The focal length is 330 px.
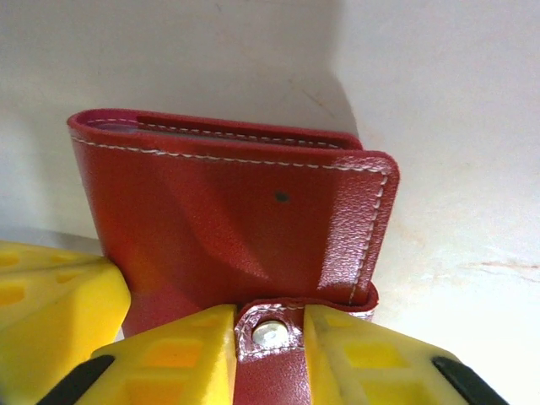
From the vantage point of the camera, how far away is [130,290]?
95 mm

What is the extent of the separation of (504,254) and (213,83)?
0.086 m

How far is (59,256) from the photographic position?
0.092 m

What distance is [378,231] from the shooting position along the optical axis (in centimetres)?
7.6

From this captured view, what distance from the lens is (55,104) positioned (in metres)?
0.090

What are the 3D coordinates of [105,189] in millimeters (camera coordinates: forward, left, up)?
(78, 39, 3)

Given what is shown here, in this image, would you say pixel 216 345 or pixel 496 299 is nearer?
pixel 216 345

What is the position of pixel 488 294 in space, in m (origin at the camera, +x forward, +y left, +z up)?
(0.093, -0.062, -0.026)

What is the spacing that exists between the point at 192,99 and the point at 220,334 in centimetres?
5.5

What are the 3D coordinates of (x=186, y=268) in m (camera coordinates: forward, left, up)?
(0.086, 0.021, -0.017)

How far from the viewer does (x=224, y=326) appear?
76 millimetres

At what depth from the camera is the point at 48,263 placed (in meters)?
0.089

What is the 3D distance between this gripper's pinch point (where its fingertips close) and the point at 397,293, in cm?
3.8

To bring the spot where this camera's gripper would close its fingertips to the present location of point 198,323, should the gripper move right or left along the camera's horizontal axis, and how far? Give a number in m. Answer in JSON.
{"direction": "left", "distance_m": 0.018}

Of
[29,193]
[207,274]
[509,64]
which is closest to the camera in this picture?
[509,64]

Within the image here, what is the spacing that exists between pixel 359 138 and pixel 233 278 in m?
0.046

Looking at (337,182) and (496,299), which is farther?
(496,299)

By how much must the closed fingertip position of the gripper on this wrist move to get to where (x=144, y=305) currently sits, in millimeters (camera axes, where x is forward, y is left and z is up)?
(2, 37, 4)

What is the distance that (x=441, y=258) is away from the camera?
9.0 centimetres

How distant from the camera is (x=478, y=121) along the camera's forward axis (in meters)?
0.071

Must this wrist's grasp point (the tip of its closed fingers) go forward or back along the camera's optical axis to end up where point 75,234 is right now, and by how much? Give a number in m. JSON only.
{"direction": "forward", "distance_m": 0.020}

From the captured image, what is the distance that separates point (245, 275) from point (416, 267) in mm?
49

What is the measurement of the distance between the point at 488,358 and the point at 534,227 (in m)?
0.051

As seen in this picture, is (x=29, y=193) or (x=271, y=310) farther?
(x=29, y=193)

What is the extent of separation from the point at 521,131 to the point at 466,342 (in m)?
0.069

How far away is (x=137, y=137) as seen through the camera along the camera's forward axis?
0.230 ft

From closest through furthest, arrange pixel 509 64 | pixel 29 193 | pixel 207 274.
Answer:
pixel 509 64 → pixel 207 274 → pixel 29 193
